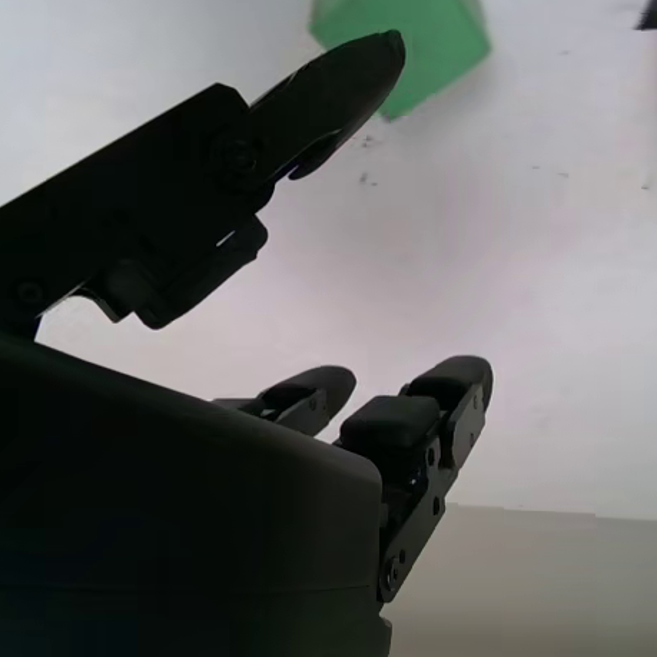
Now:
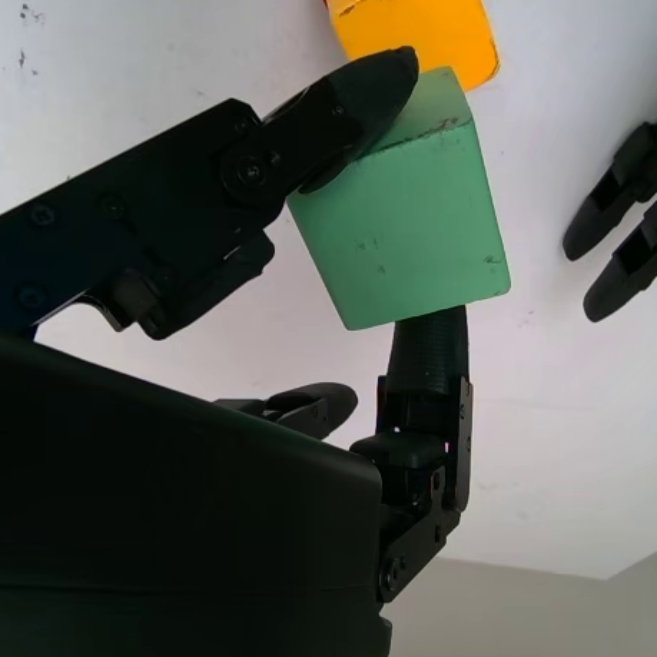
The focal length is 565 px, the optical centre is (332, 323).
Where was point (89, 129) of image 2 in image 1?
[424, 214]
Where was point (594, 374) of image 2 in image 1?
out of view
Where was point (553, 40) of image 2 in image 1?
out of view
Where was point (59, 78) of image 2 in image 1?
[398, 179]
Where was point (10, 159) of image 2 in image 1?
[352, 250]
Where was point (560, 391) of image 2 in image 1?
out of view
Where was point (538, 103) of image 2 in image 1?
out of view
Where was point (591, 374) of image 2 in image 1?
out of view
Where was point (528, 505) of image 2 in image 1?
out of view
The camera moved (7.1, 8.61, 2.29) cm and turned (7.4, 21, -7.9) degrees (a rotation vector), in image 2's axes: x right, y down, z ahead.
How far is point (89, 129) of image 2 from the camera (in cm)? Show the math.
Match in image 1: (424, 214)
Lens distortion: small
With the camera's turn undone = (424, 214) rotated by (-7.4, -21, 7.9) degrees = (224, 288)
Disparity in y = 288 - 129 = 159 px
Pixels from centre = 288 - 323 = -35 px
Depth = (focal length * move down - pixels from centre * move ahead) / disparity = (565 * 8.61 - (-35) * 2.29) / 159 = (4864.65 - (-80.15)) / 159 = 4944.8 / 159 = 31.1 cm
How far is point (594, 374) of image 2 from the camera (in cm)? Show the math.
Match in image 1: out of view, so can't triangulate
Depth by eye ≈ 48.2 cm
